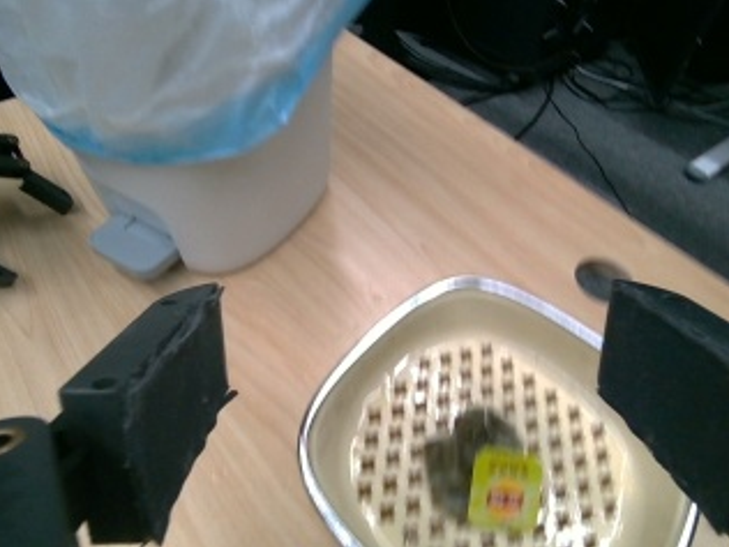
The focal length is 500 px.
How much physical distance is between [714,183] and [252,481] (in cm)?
173.6

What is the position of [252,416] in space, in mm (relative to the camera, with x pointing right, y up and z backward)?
(-75, -96, -336)

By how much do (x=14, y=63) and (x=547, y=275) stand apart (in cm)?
40.0

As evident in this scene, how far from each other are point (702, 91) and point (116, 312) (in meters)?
2.132

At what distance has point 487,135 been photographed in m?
0.541

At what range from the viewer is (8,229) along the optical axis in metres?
0.431

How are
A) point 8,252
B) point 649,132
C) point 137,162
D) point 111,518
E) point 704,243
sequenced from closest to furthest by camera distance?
point 111,518 → point 137,162 → point 8,252 → point 704,243 → point 649,132

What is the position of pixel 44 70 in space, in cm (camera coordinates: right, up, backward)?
(-17.4, 11.1, -27.4)

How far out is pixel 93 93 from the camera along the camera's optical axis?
0.262 metres

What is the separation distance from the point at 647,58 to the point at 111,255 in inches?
74.45

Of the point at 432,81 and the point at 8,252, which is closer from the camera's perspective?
the point at 8,252

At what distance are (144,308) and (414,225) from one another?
0.769ft

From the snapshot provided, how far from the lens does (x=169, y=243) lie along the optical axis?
1.271 ft

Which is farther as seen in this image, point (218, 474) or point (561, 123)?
point (561, 123)

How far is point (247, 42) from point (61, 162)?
332 mm

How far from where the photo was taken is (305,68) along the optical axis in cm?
27.2

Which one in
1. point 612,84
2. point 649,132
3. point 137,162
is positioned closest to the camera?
point 137,162

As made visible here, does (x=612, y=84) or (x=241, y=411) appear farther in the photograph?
(x=612, y=84)

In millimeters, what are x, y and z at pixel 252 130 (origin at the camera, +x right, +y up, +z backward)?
(-62, 80, -280)

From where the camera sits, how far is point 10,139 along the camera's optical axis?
407mm

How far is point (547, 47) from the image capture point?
5.577 ft

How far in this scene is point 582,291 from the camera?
0.415 meters

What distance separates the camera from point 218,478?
31.1 centimetres
